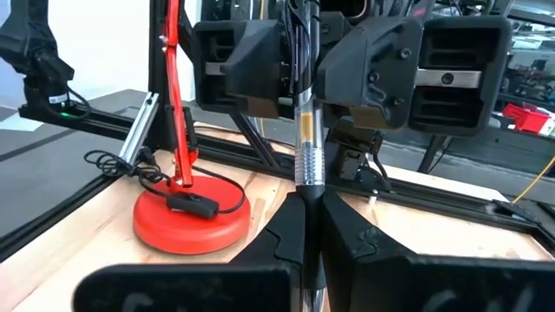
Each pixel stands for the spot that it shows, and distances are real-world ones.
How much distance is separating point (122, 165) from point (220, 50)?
339 mm

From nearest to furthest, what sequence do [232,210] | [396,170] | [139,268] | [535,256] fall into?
[139,268], [232,210], [535,256], [396,170]

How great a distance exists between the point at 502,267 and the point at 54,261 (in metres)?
0.373

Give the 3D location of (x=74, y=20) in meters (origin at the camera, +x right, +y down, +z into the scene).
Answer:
(-1.786, -1.161, 2.371)

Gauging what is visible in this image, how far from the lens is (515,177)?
11.166 feet

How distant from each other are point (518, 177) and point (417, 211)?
3.933m

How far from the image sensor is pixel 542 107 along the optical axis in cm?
197.7

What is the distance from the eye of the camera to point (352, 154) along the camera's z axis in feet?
1.675

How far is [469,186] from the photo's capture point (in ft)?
2.148

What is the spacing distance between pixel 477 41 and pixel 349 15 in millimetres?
70

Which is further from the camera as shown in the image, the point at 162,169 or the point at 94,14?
the point at 94,14

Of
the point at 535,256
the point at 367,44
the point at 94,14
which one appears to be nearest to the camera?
the point at 367,44

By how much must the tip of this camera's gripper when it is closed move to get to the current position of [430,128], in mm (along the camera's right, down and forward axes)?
(77, -35, 57)

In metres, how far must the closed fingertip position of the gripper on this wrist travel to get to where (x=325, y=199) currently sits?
0.015

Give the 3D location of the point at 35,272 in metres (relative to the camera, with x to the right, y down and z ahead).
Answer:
(-0.239, 0.113, 0.268)

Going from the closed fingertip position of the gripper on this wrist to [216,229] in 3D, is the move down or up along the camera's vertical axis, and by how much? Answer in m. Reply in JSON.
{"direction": "down", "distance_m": 0.067}

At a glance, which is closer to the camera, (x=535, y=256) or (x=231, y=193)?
(x=231, y=193)

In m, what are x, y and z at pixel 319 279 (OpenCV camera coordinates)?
(0.012, 0.039, 0.089)

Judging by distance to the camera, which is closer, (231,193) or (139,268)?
(139,268)

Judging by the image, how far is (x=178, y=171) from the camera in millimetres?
343

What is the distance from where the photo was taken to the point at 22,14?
0.498 meters

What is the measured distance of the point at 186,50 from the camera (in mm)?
462

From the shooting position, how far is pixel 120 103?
9.449 feet

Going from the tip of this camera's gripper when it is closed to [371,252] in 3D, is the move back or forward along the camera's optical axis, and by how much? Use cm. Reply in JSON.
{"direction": "back", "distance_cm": 4.8}

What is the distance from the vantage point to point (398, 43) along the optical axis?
0.465 ft

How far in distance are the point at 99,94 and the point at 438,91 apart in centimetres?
331.3

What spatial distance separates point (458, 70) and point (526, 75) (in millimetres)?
4070
